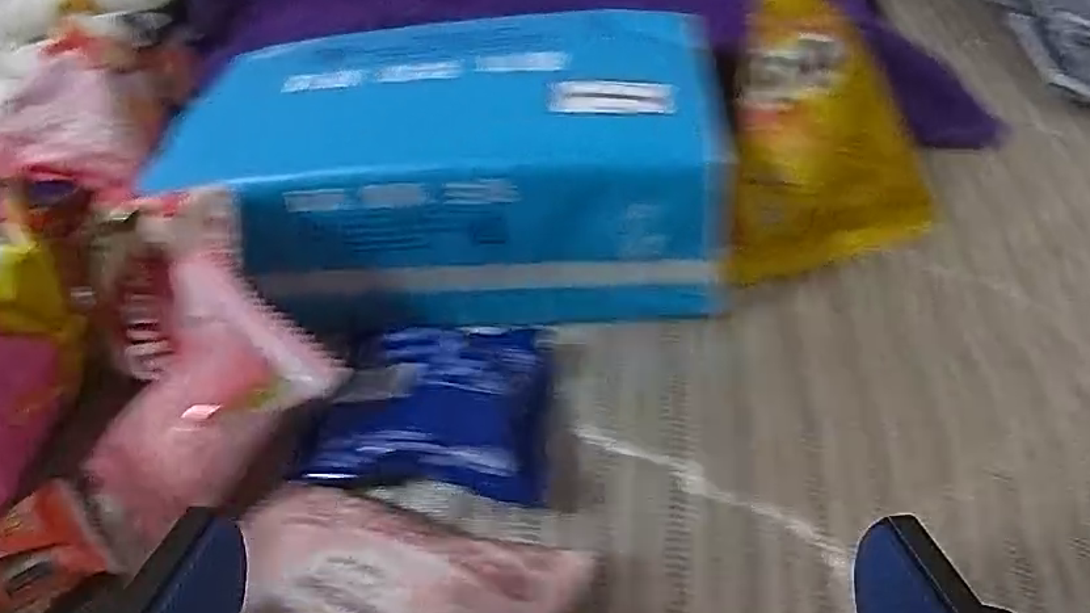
In this image, would the blue tissue box at pixel (529, 166) be right or left of the yellow packet at pixel (828, 166)? -> left
Would a finger opening of 30 mm be wide enough for the dark blue packet at pixel (434, 402)? Answer yes or no. -> no
Using the yellow packet at pixel (828, 166) as the anchor, say whether the dark blue packet at pixel (434, 402) is right or left of it in the image. -> left
If the robot picked up the dark blue packet at pixel (434, 402) and carried it over to the yellow packet at pixel (828, 166), would it move up or down in the image? -> up
